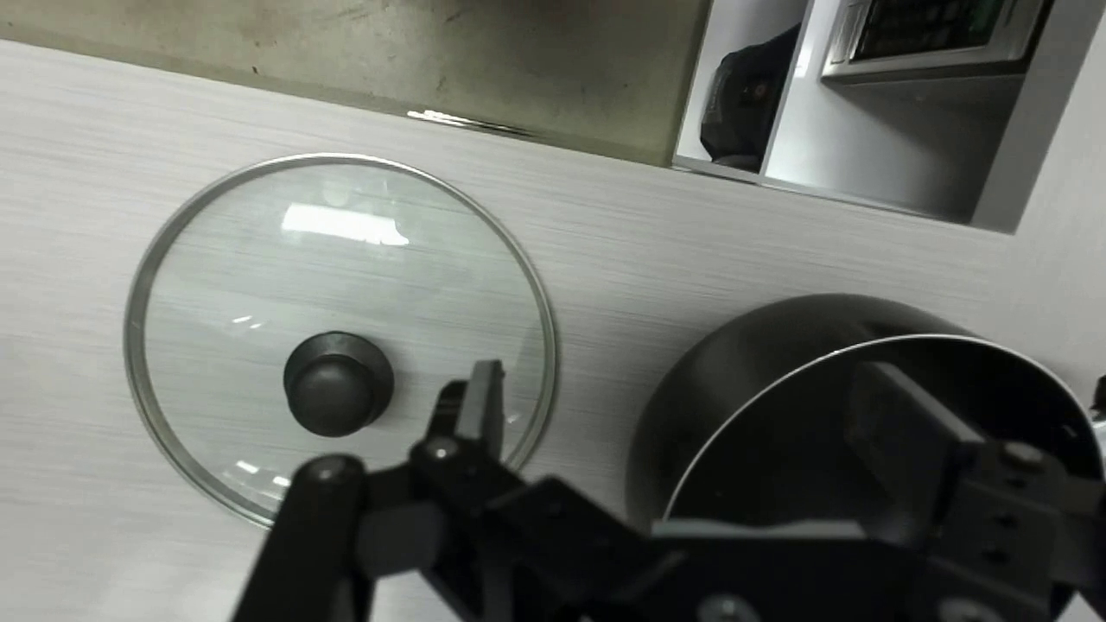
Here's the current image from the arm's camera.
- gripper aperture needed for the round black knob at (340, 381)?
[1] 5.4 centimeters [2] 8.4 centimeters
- 1
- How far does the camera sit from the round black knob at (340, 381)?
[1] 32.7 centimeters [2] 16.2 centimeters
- 1
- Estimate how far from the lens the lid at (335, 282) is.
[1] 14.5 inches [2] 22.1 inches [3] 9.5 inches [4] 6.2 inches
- 1
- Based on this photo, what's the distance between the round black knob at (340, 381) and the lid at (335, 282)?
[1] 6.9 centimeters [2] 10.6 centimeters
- 1
